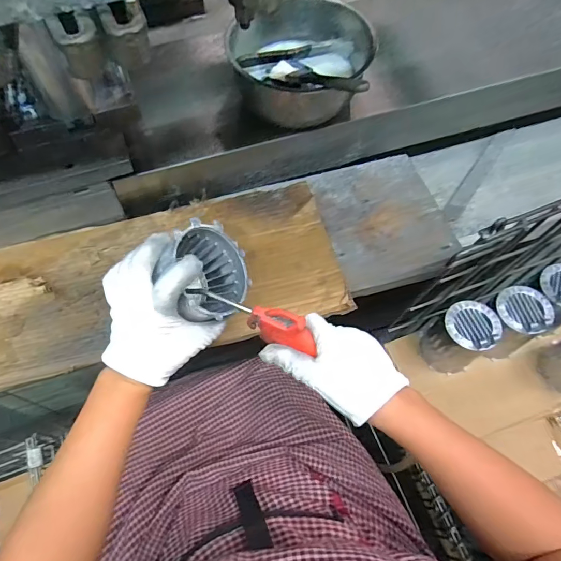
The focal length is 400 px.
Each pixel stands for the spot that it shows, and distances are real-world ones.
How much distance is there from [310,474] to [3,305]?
453 mm

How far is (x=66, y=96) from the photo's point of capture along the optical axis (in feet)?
1.569

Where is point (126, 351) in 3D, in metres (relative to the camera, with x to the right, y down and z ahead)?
(-0.157, 0.074, 0.387)

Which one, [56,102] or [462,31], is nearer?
[56,102]

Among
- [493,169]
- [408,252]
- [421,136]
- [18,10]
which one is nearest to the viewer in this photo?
[18,10]

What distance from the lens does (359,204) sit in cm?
59.9

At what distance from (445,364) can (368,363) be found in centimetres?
42.3

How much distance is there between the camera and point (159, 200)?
592 millimetres

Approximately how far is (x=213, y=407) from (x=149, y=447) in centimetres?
12.0

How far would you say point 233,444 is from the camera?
57.7 centimetres

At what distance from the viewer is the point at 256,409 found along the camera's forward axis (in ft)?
2.051

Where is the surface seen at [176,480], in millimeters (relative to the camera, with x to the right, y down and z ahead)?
(-148, 284, 528)

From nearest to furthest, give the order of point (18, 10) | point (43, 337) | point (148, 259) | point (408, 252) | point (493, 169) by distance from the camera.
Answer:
point (18, 10), point (148, 259), point (43, 337), point (408, 252), point (493, 169)

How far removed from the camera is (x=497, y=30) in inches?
27.88

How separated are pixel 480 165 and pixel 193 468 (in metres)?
0.679

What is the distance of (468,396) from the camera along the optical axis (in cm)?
73.7

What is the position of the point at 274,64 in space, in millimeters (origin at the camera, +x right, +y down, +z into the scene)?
(-13, -292, 595)

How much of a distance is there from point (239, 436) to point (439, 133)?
0.558 m

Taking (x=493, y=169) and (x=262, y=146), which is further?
(x=493, y=169)

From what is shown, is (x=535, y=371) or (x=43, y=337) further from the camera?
(x=535, y=371)

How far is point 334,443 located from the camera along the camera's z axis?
0.537 meters

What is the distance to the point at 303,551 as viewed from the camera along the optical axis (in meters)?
0.281
